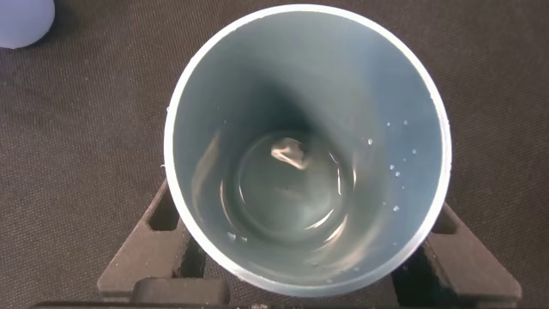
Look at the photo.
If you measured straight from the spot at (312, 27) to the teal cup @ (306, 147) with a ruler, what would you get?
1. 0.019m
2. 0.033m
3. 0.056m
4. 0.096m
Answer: 4
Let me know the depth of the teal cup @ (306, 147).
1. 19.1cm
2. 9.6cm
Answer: 1
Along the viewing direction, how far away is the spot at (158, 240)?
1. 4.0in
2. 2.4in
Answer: 1
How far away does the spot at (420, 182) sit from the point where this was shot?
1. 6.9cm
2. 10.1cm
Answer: 2
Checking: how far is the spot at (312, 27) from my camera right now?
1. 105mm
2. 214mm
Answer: 1
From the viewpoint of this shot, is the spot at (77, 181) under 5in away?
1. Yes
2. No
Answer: 2
